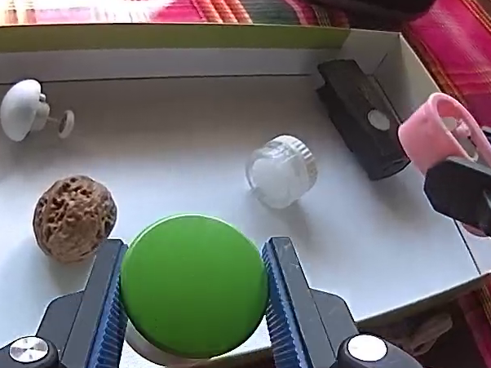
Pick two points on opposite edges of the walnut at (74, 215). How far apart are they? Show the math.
Physical span ≈ 3.1 cm
Edge pixels: (42, 250), (103, 185)
Span in the image = sqrt((103 - 42)^2 + (250 - 185)^2) = 89 px
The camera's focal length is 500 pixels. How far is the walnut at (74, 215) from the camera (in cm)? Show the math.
Depth = focal length * physical span / span in the image = 500 * 3.1 / 89 = 17.4 cm
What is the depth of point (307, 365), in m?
0.075
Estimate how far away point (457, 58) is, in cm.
34.7
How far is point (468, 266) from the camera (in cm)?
22.0
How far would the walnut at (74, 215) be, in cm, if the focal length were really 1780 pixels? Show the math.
Depth = focal length * physical span / span in the image = 1780 * 3.1 / 89 = 62.0 cm
